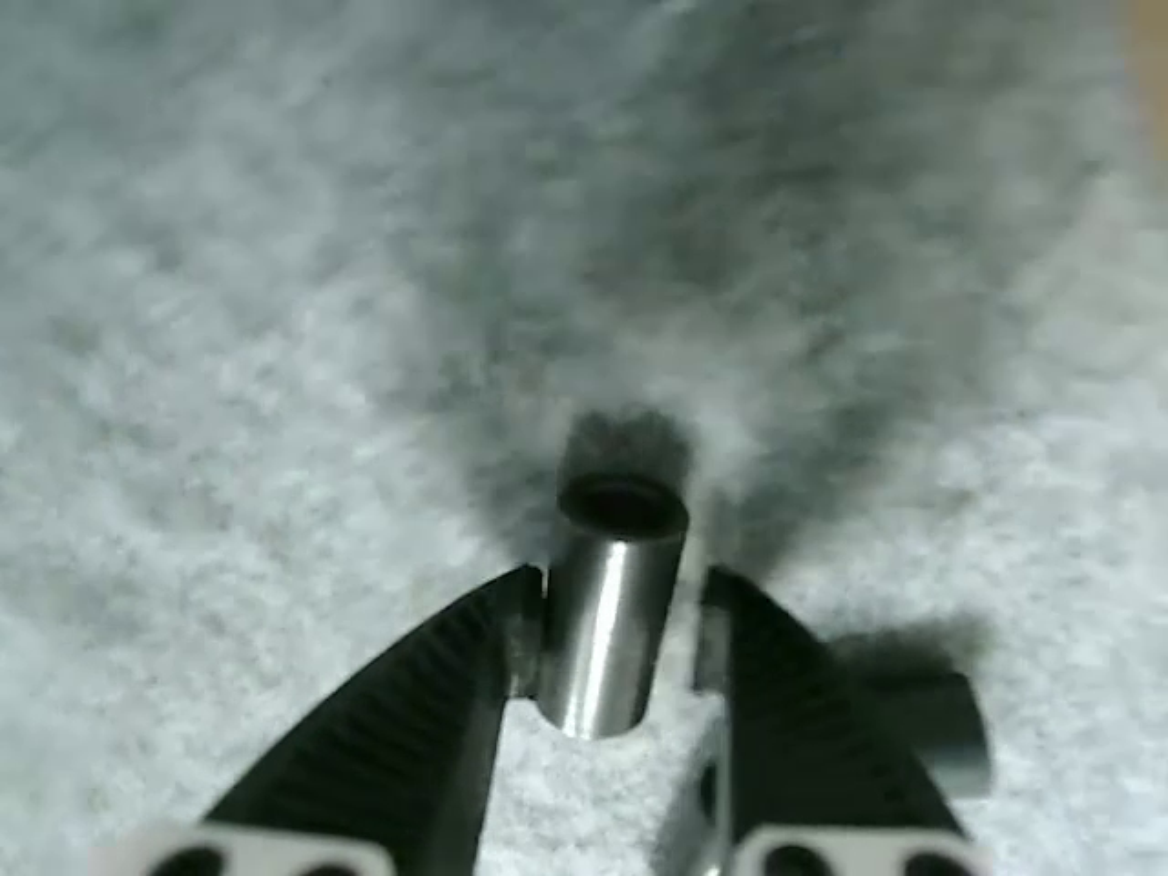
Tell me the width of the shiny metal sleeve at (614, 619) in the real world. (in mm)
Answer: 16 mm.
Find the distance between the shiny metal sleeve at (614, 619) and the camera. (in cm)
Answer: 10.3 cm.
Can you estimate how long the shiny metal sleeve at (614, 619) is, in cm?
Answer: 3.6 cm.
